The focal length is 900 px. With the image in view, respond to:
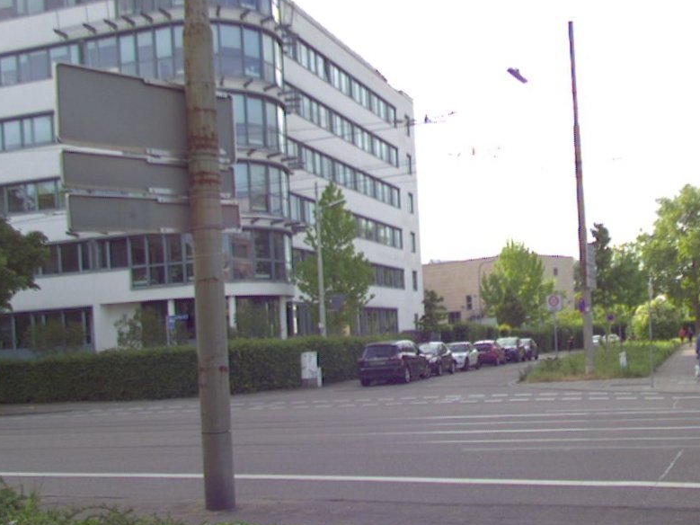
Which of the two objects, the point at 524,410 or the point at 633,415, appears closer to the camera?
the point at 633,415

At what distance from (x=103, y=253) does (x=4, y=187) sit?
6297 mm

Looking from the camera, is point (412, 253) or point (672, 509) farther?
point (412, 253)

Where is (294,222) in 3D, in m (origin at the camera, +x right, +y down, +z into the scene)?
(-3.20, -2.23, 53.36)

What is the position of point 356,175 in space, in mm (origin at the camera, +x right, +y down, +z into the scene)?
(475, -5675, 62325)

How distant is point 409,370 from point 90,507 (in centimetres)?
2466

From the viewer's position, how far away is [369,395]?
3071 centimetres

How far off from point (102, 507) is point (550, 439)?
7402 mm

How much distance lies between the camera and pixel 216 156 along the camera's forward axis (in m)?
9.54

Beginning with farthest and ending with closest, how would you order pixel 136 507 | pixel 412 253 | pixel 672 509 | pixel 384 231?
1. pixel 412 253
2. pixel 384 231
3. pixel 136 507
4. pixel 672 509

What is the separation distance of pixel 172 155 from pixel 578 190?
23.1m

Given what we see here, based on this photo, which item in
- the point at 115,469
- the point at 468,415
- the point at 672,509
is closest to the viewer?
the point at 672,509

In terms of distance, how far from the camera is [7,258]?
3333 centimetres

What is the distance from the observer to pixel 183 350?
39264mm

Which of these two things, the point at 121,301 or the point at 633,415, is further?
the point at 121,301

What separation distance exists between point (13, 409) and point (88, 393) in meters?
3.37

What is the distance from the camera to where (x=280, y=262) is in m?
43.7

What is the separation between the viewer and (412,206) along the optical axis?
7436 cm

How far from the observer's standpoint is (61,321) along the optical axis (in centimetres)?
4400

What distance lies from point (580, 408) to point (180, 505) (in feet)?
41.5

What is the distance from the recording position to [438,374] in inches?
1527

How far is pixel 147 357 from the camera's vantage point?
32.7m

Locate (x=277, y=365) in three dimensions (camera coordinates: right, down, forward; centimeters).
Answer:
(-266, 373, 3325)
